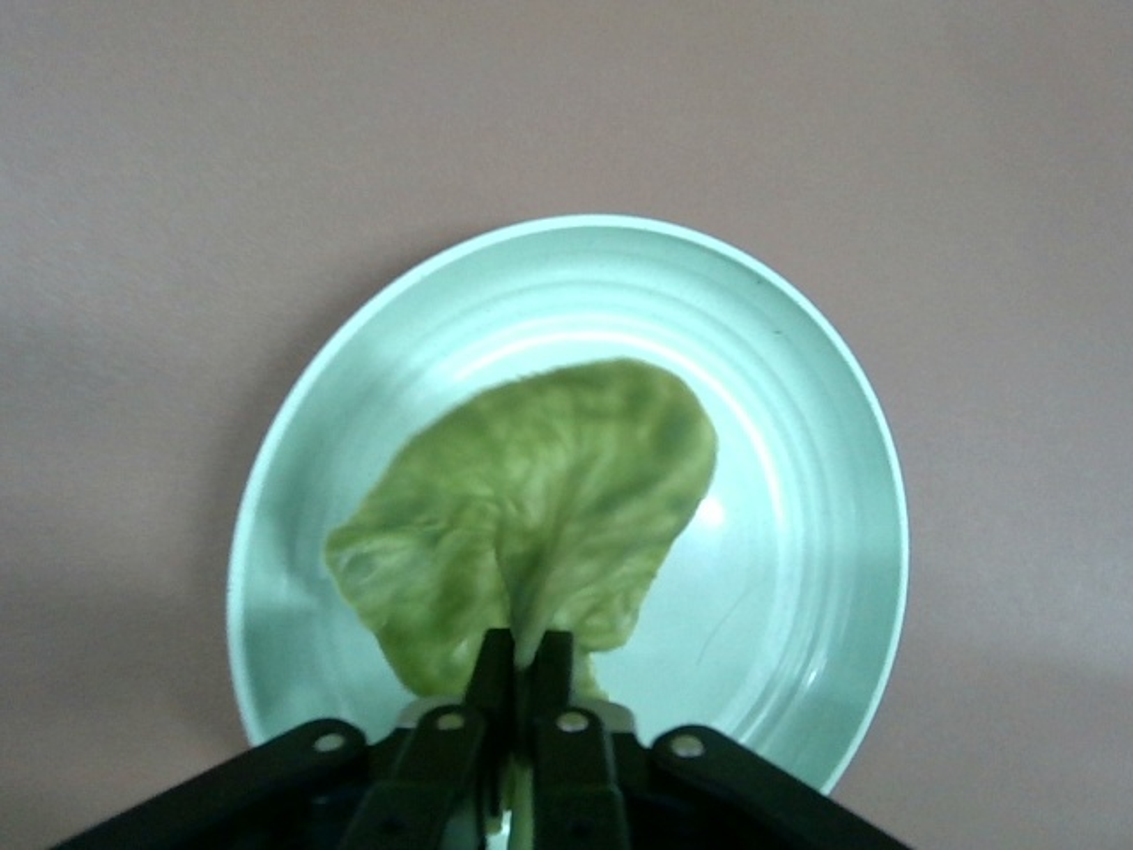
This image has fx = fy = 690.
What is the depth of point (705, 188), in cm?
22.9
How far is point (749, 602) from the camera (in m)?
0.23
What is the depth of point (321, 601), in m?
0.18
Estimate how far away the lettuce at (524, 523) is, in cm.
17.0
